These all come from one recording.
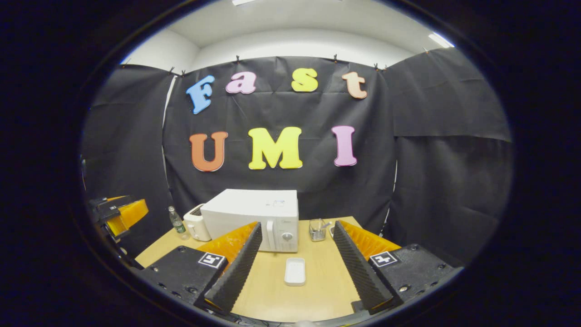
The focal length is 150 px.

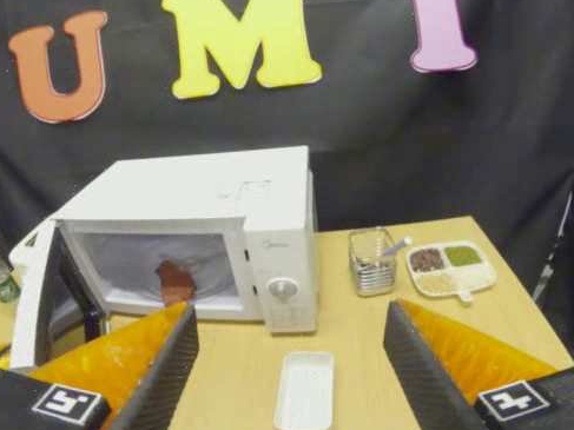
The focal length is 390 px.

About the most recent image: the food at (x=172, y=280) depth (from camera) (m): 0.681
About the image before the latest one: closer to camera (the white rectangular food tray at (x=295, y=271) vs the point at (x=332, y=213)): white rectangular food tray at (x=295, y=271)
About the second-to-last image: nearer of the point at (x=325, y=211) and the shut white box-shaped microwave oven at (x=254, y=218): shut white box-shaped microwave oven at (x=254, y=218)
